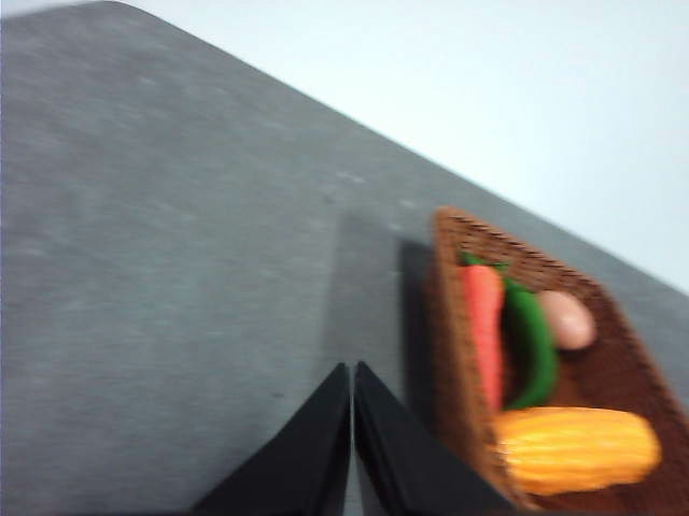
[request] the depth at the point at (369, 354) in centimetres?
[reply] Along the camera's viewing axis, the point at (369, 354) is 34 cm out.
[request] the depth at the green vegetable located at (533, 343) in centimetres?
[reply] Along the camera's viewing axis, the green vegetable located at (533, 343) is 38 cm out.
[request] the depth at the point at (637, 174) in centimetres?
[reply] Along the camera's viewing axis, the point at (637, 174) is 77 cm out.
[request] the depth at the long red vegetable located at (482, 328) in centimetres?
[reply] Along the camera's viewing axis, the long red vegetable located at (482, 328) is 35 cm out.
